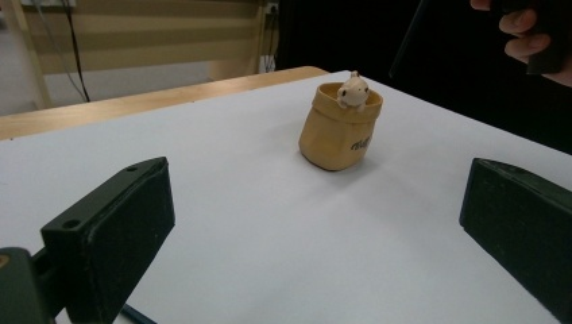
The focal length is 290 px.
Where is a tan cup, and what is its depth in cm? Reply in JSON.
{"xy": [336, 135], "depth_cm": 30.1}
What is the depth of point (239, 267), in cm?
20.6
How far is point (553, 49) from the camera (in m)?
0.254
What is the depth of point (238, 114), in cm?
40.7
